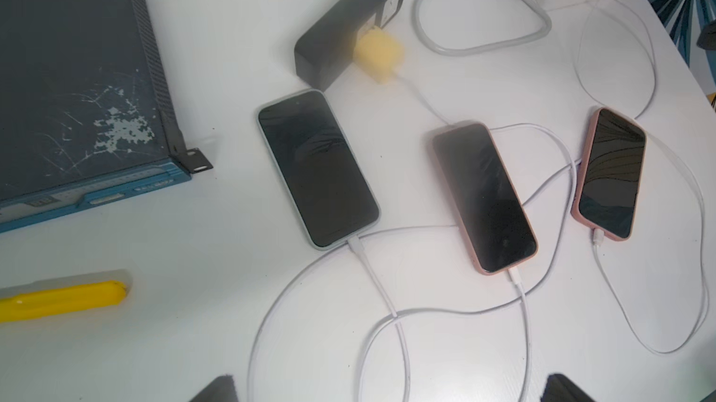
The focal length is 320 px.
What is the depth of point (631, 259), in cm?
36.5
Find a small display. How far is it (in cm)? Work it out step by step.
Position in the image: (311, 153)
Endpoints: (287, 98), (350, 235)
Span in the image = √((350 − 287)² + (235 − 98)²) = 151 px
Real span ≈ 14.5 cm
Distance from the camera = focal length × real span ÷ span in the image = 320 × 14.5 ÷ 151 = 30.7 cm
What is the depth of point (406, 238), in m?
0.320
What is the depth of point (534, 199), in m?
0.361
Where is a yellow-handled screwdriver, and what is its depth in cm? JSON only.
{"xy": [12, 312], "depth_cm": 22.8}
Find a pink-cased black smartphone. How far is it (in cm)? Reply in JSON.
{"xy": [604, 204], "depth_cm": 36.7}
